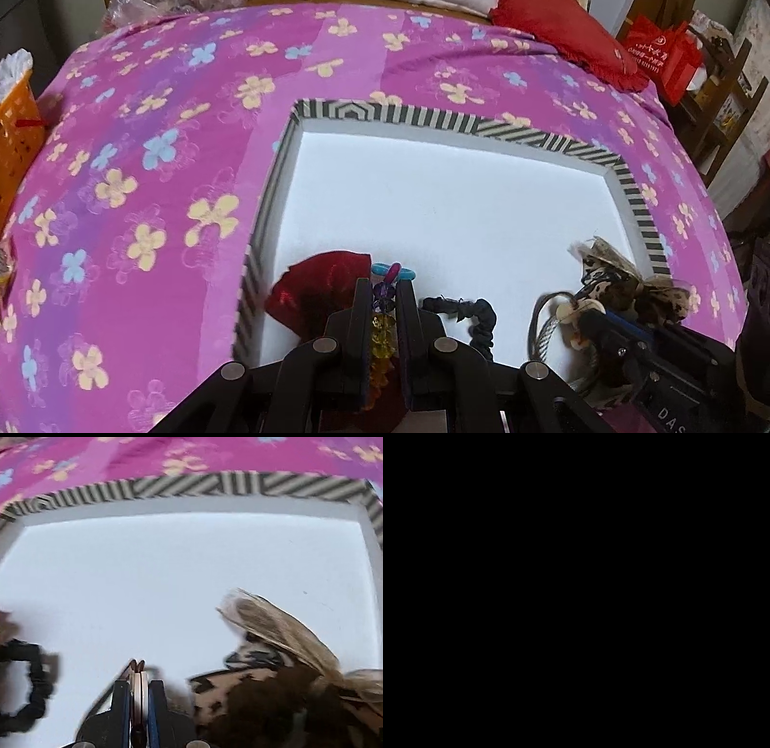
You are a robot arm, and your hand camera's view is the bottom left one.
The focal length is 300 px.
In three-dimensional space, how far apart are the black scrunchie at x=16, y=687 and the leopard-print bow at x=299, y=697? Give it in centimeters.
16.5
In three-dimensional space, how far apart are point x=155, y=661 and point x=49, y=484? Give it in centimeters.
27.8
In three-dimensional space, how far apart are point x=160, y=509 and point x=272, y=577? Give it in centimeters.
11.0
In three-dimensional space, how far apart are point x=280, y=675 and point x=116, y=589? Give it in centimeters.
12.8
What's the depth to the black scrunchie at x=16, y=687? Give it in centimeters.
16.3
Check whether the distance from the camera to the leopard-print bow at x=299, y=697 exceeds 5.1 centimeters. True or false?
true
